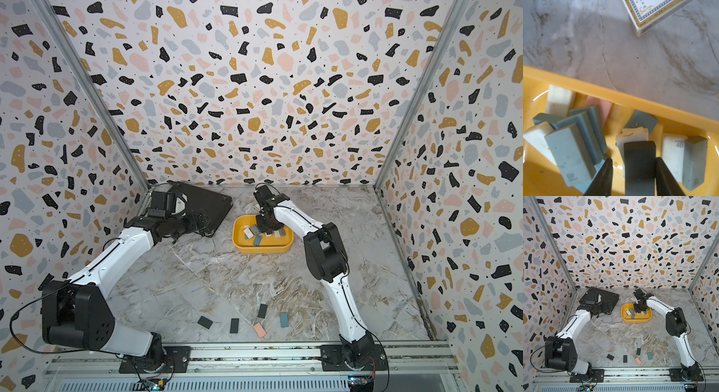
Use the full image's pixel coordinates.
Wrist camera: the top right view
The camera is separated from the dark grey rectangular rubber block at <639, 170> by 0.09 meters.
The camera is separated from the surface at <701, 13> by 0.10 meters.
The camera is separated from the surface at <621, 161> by 0.13 meters.
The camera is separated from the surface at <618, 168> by 0.13 meters.
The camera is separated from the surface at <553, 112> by 0.13 meters.
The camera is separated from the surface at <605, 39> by 0.12 meters.
